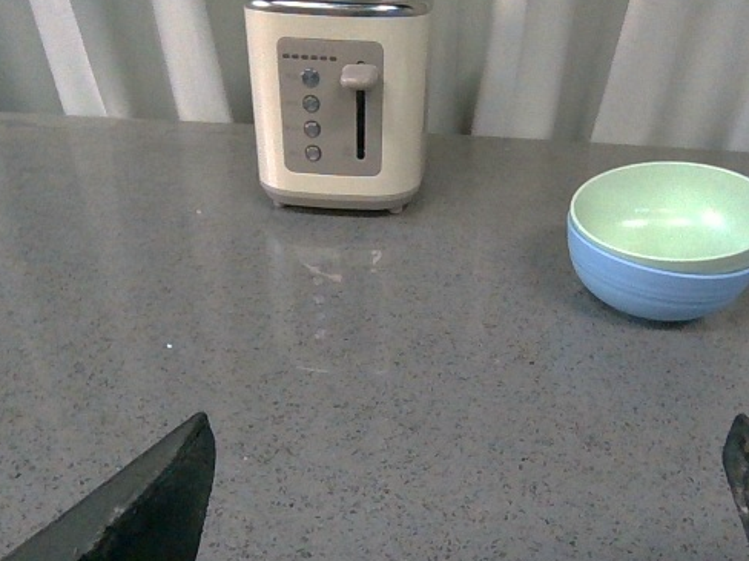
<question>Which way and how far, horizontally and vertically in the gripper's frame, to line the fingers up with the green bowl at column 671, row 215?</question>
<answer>Right: 0.198 m, down: 0.106 m.</answer>
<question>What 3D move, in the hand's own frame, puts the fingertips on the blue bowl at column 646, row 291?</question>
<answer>Right: 0.144 m, down: 0.116 m, forward: 0.263 m.</answer>
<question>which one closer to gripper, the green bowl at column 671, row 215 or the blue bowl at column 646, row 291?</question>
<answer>The blue bowl.</answer>
